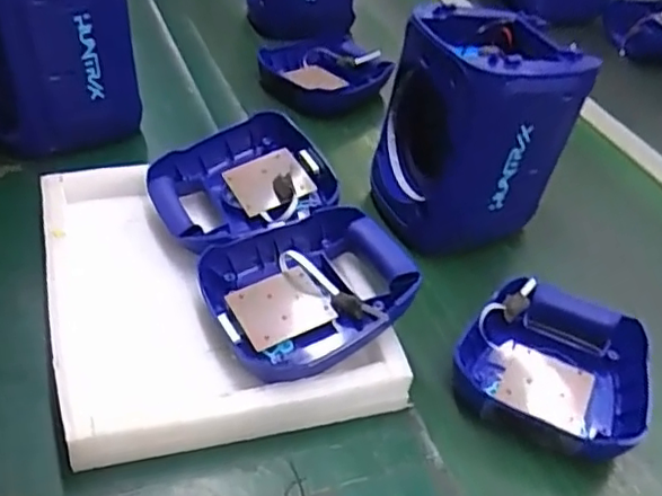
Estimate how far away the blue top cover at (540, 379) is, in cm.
64.7
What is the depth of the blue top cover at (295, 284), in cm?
63.8
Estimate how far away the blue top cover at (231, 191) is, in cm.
73.0
